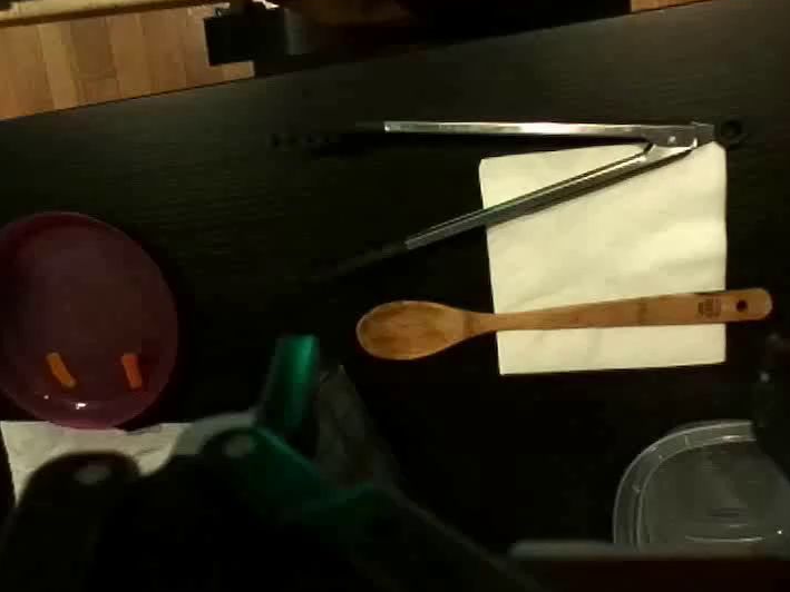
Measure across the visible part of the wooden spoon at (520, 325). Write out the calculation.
True span ≈ 30.0 cm
Opposite edges: (355, 332), (766, 317)
Apparent span = √((766 - 355)² + (332 - 317)²) = 411 px
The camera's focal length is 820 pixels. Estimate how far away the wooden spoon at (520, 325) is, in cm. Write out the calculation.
Depth = focal length · true span / apparent span = 820 · 30.0 / 411 = 59.9 cm
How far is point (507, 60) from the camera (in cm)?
57.9
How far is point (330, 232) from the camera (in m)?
0.63
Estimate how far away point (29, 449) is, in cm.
72.7
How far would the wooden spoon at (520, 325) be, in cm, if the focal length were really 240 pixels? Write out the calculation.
Depth = focal length · true span / apparent span = 240 · 30.0 / 411 = 17.5 cm
